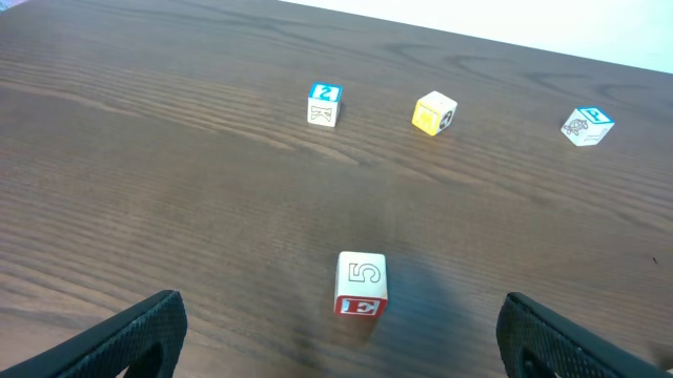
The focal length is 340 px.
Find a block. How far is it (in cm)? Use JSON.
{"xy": [361, 293], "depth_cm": 20.0}
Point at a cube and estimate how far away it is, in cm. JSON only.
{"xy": [435, 106], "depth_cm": 34.1}
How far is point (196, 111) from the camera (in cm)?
34.7
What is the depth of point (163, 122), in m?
0.331
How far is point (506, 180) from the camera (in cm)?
32.2
